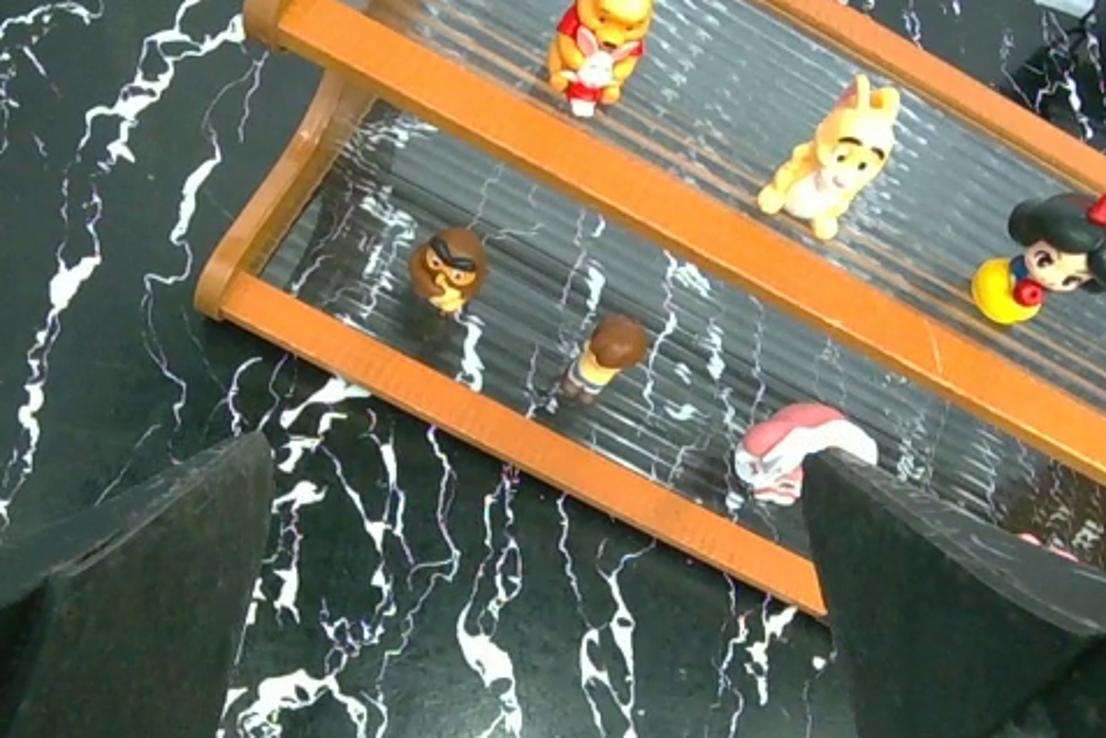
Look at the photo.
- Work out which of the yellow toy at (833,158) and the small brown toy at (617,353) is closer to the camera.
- The yellow toy, by the look of it.
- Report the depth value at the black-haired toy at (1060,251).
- 29 cm from the camera.
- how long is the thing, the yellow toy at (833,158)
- Estimated 5 cm.
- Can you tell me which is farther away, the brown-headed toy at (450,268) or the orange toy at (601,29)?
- The more distant is the brown-headed toy.
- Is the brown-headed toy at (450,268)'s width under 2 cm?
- No
